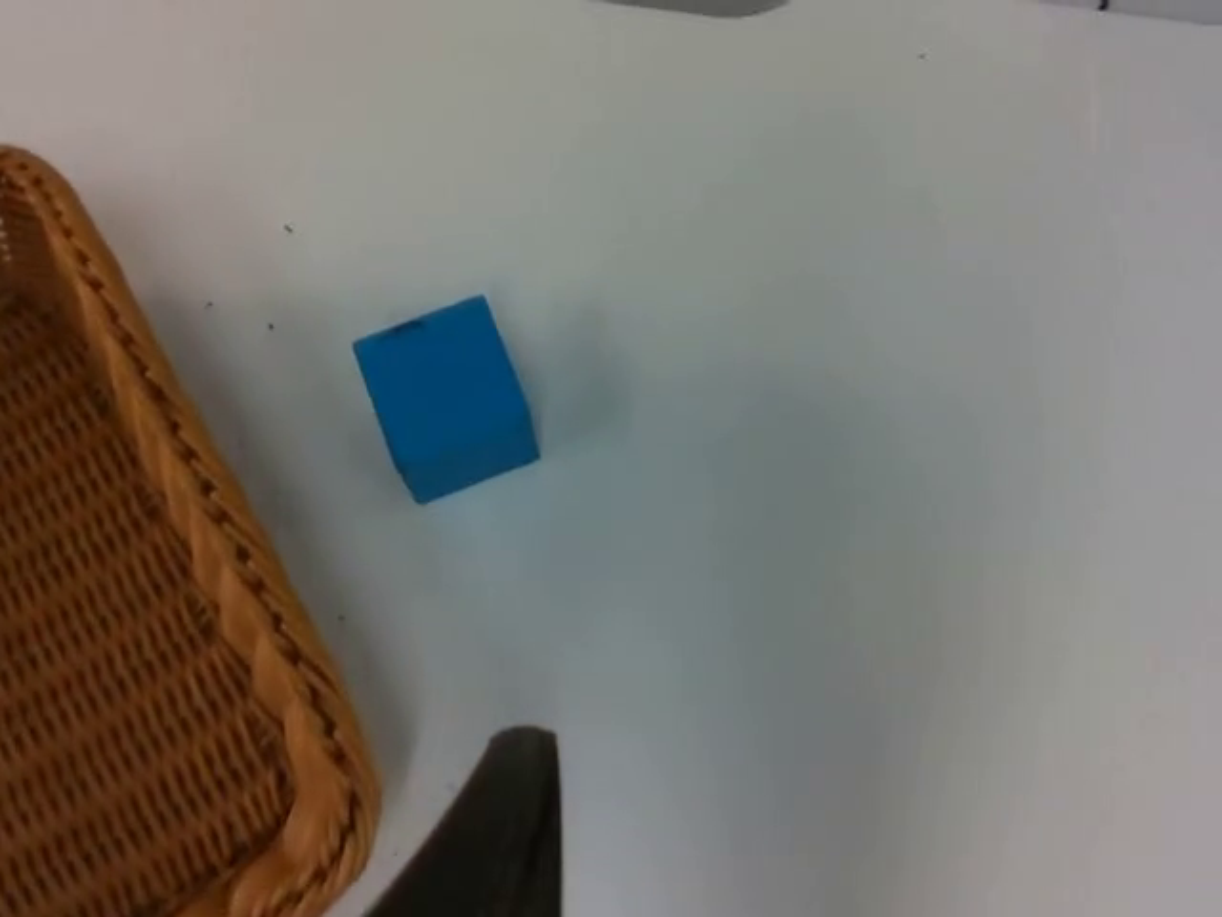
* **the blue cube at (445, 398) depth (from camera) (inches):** 15.7
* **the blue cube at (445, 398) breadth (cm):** 4.9
